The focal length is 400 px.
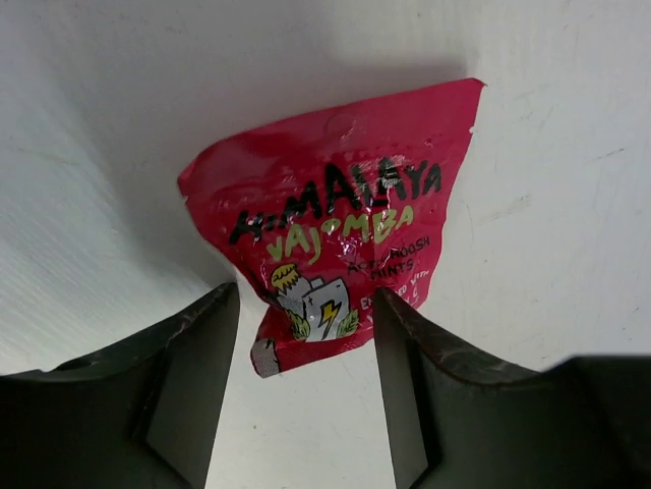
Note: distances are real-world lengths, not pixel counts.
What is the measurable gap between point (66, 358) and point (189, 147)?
10.2 centimetres

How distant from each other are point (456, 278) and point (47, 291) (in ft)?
0.53

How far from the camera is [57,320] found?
0.14 meters

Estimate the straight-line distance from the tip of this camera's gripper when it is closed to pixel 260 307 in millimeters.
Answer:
22

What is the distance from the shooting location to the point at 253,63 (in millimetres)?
104

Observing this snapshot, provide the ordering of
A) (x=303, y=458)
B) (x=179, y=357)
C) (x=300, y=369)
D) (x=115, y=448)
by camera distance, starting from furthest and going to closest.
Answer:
1. (x=303, y=458)
2. (x=300, y=369)
3. (x=179, y=357)
4. (x=115, y=448)

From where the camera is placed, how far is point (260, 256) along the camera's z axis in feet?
0.39

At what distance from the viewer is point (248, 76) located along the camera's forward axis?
10.6 centimetres

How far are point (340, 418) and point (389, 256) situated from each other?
0.14 meters

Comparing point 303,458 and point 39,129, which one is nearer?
point 39,129

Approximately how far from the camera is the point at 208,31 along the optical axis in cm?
9.7

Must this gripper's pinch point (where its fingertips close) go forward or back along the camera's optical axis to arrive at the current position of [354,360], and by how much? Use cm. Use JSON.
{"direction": "forward", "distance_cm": 5.1}

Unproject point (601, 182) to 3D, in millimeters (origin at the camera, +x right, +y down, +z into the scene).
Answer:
(118, -27, 164)

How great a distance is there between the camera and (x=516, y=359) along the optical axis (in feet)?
0.80

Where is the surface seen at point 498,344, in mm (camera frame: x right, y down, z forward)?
(103, 55, 226)

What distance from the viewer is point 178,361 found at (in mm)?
90

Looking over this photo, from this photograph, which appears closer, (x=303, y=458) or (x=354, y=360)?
(x=354, y=360)

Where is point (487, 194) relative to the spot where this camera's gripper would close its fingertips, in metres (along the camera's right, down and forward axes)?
(0.071, -0.038, 0.003)

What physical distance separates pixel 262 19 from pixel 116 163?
5.6 cm

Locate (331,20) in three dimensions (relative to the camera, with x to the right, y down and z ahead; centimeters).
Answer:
(0.3, -5.9, 10.2)

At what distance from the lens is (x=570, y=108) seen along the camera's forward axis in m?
0.14

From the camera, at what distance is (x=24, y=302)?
133 millimetres

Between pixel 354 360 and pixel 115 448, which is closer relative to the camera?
pixel 115 448

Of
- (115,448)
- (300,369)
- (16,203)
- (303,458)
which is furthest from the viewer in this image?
(303,458)

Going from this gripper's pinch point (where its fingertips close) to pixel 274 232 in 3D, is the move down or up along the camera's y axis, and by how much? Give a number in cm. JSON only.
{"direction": "up", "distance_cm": 2.1}

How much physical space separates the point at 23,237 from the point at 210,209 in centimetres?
5.9

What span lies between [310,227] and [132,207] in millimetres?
55
